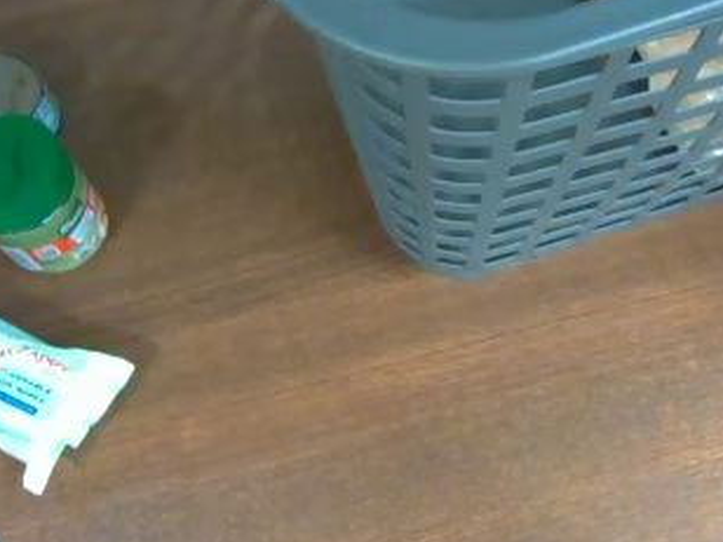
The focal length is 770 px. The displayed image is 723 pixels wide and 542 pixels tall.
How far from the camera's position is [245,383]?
0.463 meters

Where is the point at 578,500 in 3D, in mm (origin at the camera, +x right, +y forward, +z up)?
(124, 420, -131)

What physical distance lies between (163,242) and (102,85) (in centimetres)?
13.8

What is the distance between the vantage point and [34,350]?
0.448m

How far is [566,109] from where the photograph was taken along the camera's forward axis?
1.028ft

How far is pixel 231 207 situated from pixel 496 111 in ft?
0.909

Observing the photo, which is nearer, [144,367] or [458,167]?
[458,167]

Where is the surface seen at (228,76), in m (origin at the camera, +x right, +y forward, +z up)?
(-0.093, 0.558, 0.138)

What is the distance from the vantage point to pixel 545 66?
21.5 cm

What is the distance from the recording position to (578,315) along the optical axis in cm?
46.5

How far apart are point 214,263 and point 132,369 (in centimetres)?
8.5

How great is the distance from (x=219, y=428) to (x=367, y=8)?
299mm

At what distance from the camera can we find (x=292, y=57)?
1.839 feet

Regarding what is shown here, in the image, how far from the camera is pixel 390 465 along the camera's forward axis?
0.437 meters

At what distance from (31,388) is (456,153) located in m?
0.277

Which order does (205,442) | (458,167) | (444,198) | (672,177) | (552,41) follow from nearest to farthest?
(552,41), (458,167), (444,198), (672,177), (205,442)

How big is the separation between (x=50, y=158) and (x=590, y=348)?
33.1 centimetres

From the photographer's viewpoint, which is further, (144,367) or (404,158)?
(144,367)

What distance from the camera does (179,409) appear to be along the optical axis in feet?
1.508

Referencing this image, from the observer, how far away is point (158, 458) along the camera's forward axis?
1.471 feet

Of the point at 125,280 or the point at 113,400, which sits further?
the point at 125,280

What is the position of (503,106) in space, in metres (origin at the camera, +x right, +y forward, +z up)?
(0.050, 0.267, 0.058)

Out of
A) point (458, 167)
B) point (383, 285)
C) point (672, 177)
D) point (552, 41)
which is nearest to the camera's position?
point (552, 41)
